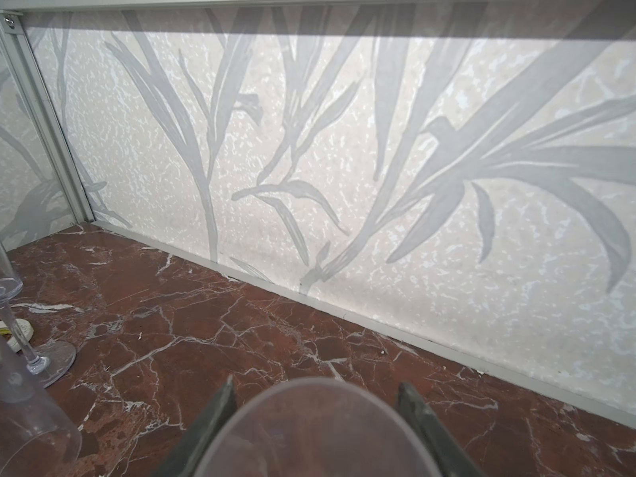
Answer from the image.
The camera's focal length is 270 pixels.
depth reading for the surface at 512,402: 32.4 cm
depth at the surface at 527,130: 27.7 cm
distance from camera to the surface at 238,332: 38.3 cm
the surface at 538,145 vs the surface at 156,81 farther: The surface at 156,81
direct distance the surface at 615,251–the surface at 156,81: 63.9 cm
